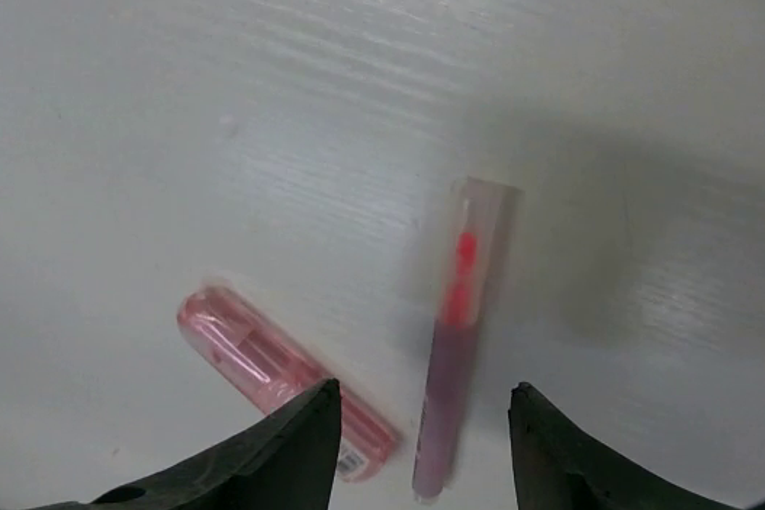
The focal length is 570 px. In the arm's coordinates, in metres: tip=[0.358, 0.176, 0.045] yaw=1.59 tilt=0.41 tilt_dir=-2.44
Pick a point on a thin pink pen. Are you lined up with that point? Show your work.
Thin pink pen: pixel (452, 355)
Spot straight below the gripper: (445, 349)
Offset right in the picture ≈ 0.002 m
Offset up in the picture ≈ -0.001 m
Picture right, in the arm's axes = (cos(yaw), sin(yaw)) = (cos(1.59), sin(1.59)) = (-0.019, 1.000)
Picture up, in the arm's axes = (-sin(yaw), cos(yaw)) = (-1.000, -0.019)
Move = offset right × picture right + offset up × picture up = 0.002 × (-0.019, 1.000) + (-0.001) × (-1.000, -0.019) = (0.001, 0.002) m
Goal = tip + move = (0.358, 0.176) + (0.001, 0.002) = (0.359, 0.178) m
Distance to move = √(0.001² + 0.002²) = 0.002 m
Lined up (within 0.02 m)? 0.002 < 0.02, so yes
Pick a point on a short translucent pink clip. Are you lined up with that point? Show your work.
Short translucent pink clip: pixel (266, 369)
Spot straight below the gripper: (445, 349)
Offset right in the picture ≈ -0.059 m
Offset up in the picture ≈ -0.016 m
Picture right, in the arm's axes = (cos(yaw), sin(yaw)) = (cos(1.59), sin(1.59)) = (-0.019, 1.000)
Picture up, in the arm's axes = (-sin(yaw), cos(yaw)) = (-1.000, -0.019)
Move = offset right × picture right + offset up × picture up = -0.059 × (-0.019, 1.000) + (-0.016) × (-1.000, -0.019) = (0.017, -0.059) m
Goal = tip + move = (0.358, 0.176) + (0.017, -0.059) = (0.375, 0.117) m
Distance to move = √(0.017² + (-0.059)²) = 0.061 m
Lined up (within 0.02 m)? 0.061 ≥ 0.02, so no
